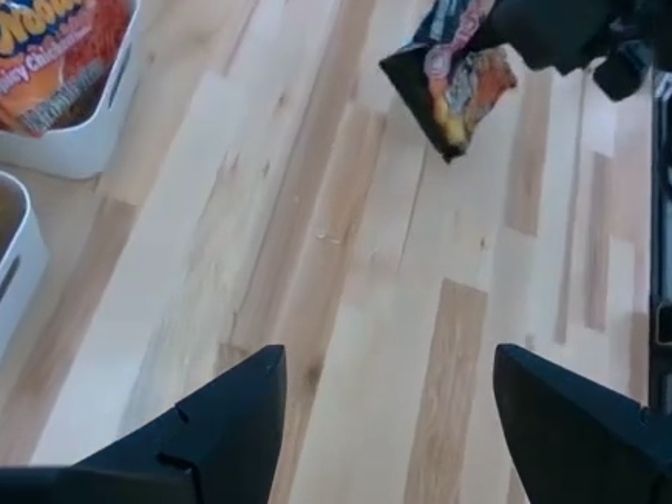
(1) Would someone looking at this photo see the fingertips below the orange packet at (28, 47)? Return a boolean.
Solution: true
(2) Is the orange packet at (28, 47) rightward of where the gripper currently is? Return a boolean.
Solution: false
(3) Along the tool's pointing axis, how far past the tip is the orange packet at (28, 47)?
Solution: 9.3 in
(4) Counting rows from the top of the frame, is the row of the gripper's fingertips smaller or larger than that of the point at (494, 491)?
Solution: smaller
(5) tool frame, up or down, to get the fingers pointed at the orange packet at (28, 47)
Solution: up
